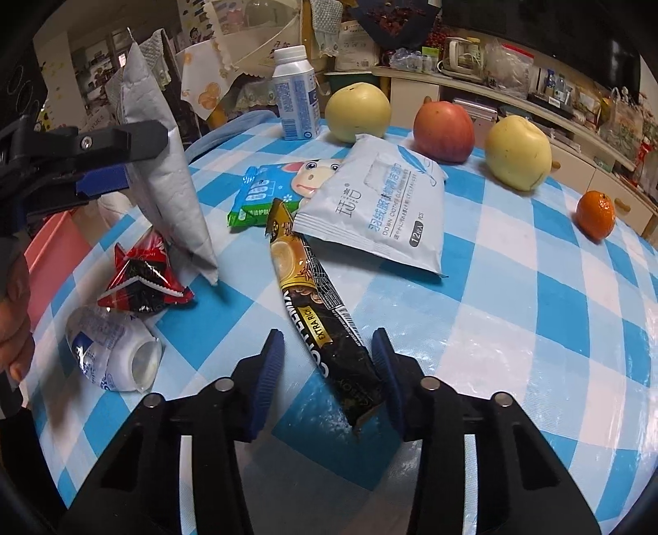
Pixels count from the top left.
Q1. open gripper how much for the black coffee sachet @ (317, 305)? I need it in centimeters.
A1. about 2.8 centimeters

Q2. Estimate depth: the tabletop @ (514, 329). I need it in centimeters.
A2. about 11.9 centimeters

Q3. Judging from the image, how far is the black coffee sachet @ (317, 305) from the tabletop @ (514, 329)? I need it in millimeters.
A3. about 118 millimeters

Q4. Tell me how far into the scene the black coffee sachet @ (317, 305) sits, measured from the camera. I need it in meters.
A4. about 0.129 meters

